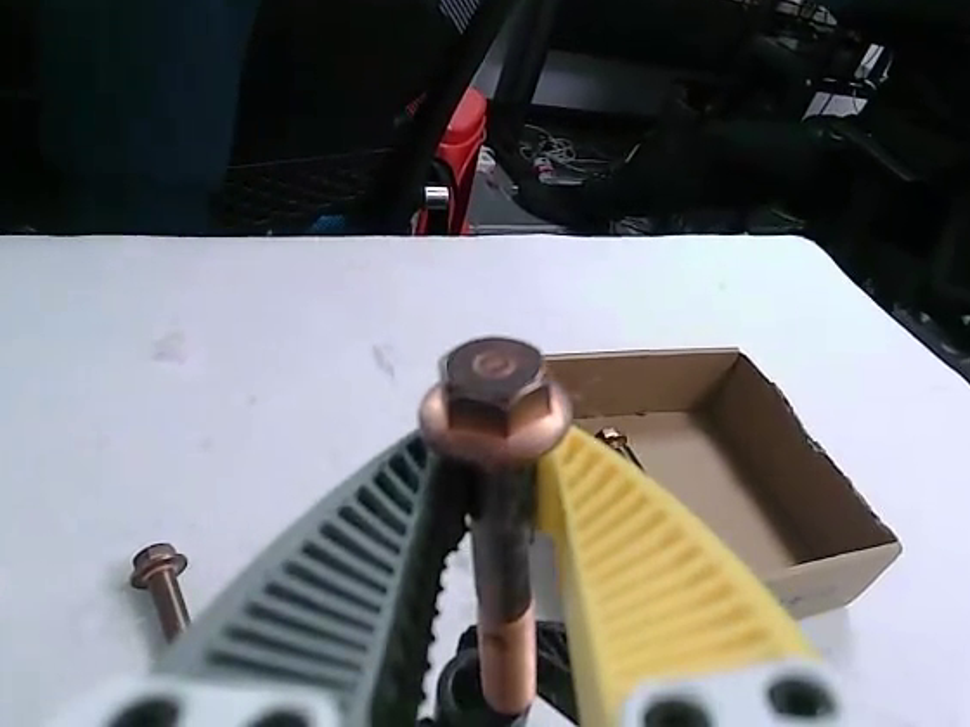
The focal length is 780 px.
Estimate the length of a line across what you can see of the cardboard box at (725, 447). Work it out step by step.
Physical span ≈ 16.9 cm
Edge pixels: (622, 355), (873, 579)
Apparent span = sqrt((873 - 622)^2 + (579 - 355)^2) = 336 px
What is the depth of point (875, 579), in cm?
40.4
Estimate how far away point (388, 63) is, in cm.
66.0
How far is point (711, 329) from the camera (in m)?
0.584
